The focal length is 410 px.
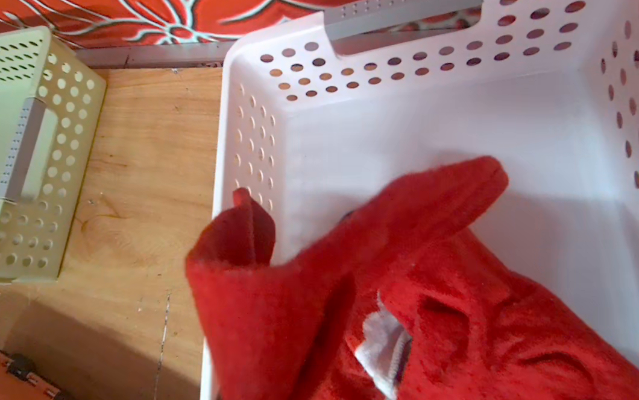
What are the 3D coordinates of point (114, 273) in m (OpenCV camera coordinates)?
(-0.178, 0.058, 0.331)

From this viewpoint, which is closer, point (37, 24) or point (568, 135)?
point (568, 135)

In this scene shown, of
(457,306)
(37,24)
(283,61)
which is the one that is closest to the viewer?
(457,306)

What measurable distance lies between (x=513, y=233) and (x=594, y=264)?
0.04 metres

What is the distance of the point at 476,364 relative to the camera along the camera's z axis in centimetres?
18.4

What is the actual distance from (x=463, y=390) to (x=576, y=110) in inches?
6.60

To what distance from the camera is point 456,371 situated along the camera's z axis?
0.613 feet

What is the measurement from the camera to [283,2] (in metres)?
0.31

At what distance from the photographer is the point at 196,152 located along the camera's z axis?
1.097 feet

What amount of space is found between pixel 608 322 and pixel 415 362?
0.355 feet

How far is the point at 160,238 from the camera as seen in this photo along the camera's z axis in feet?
1.07

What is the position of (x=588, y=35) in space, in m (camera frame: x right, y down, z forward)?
(0.142, -0.084, 0.239)

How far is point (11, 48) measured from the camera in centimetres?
33.9

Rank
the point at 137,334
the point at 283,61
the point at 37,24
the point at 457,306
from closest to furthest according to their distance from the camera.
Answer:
the point at 457,306 → the point at 283,61 → the point at 137,334 → the point at 37,24

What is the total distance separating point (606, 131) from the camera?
9.78 inches

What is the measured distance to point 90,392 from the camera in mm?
312

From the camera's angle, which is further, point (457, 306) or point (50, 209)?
point (50, 209)

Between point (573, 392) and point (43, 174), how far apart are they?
370mm

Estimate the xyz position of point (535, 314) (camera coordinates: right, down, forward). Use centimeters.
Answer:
(8.5, 4.2, 18.7)

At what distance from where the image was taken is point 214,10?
13.13 inches

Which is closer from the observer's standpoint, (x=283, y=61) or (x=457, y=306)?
(x=457, y=306)

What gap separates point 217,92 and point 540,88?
0.774 feet

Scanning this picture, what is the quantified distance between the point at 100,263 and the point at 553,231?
332 mm
